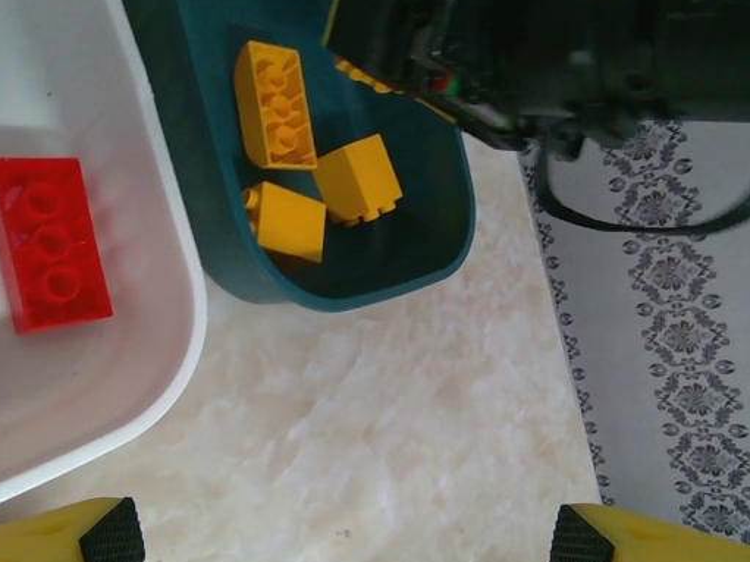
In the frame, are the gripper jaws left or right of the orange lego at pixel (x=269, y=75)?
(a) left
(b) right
(b)
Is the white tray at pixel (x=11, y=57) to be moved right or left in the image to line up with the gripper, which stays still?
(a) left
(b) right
(b)
